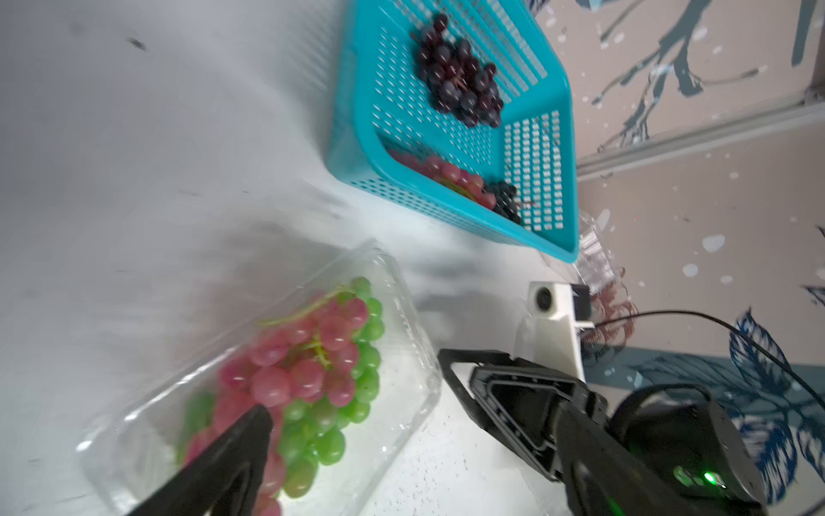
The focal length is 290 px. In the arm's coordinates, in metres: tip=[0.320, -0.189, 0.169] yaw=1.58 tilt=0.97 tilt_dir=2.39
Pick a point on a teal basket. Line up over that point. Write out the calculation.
Teal basket: at (385, 115)
Going straight down, the gripper lands at: (292, 372)
Error right in the image ≈ 0.105 m
Error up in the image ≈ 0.218 m
Image right, in the arm's axes = (cos(yaw), sin(yaw)) = (cos(1.58), sin(1.58)) = (-0.009, 1.000)
Image up, in the arm's axes = (-sin(yaw), cos(yaw)) = (-1.000, -0.009)
Move = error right × image right + error up × image up = 0.105 × (-0.009, 1.000) + 0.218 × (-1.000, -0.009) = (-0.219, 0.103) m
Target = tip + move = (0.320, -0.189) + (-0.219, 0.103) = (0.101, -0.086) m
Distance to move = √((-0.219)² + 0.103²) = 0.242 m
Lined up before the move (within 0.02 m)? 0.242 ≥ 0.02, so no
